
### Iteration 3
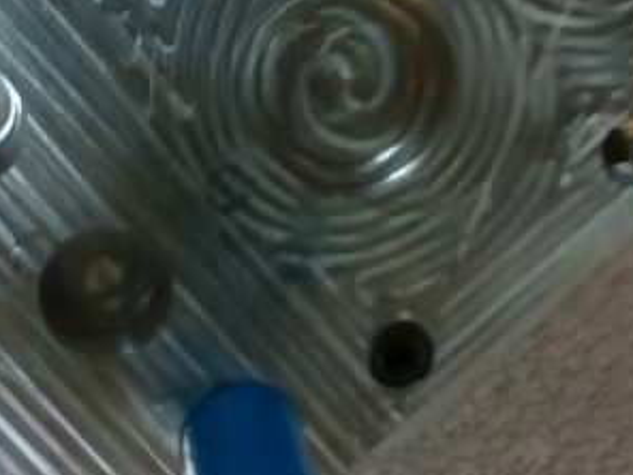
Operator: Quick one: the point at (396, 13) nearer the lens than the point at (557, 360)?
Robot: Yes
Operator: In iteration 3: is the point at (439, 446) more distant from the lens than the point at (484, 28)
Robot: Yes
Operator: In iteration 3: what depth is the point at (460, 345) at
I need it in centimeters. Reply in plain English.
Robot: The distance from the camera to the point at (460, 345) is 20.0 cm.

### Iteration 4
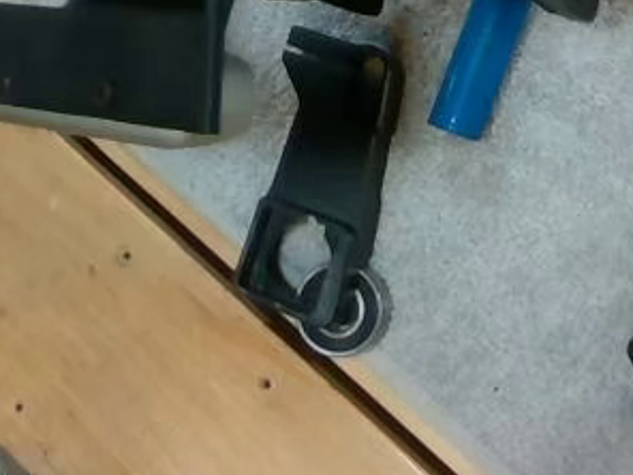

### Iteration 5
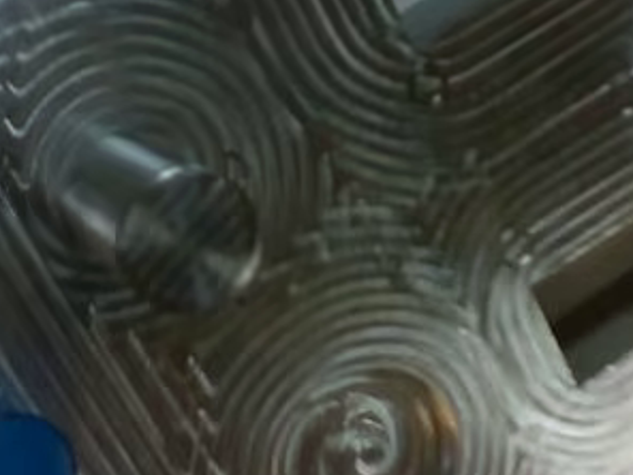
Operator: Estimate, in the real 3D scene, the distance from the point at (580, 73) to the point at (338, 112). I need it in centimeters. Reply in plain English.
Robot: The distance of the point at (580, 73) from the point at (338, 112) is about 4.2 cm.
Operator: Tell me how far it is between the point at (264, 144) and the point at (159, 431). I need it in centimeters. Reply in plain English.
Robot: The estimated distance from the point at (159, 431) to the point at (264, 144) is 4.5 cm.
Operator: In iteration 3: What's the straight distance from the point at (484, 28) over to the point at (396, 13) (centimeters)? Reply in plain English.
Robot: The segment joining the point at (484, 28) and the point at (396, 13) has a length of 1.4 cm.
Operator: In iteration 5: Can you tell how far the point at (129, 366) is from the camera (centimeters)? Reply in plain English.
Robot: The point at (129, 366) sits 19.2 cm from the camera.
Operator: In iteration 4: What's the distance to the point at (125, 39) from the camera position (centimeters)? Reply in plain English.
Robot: The depth at the point at (125, 39) is 28.2 cm.
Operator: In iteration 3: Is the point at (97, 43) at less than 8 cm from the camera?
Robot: No
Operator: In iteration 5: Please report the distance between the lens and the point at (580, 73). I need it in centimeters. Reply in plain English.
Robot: From where the picture was taken, the point at (580, 73) is about 20.8 cm away.
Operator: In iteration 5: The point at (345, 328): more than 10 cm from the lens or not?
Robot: Yes
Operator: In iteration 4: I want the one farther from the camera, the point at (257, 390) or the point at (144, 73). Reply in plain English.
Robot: Depth comparison of the point at (257, 390) and the point at (144, 73): the farther is the point at (257, 390).
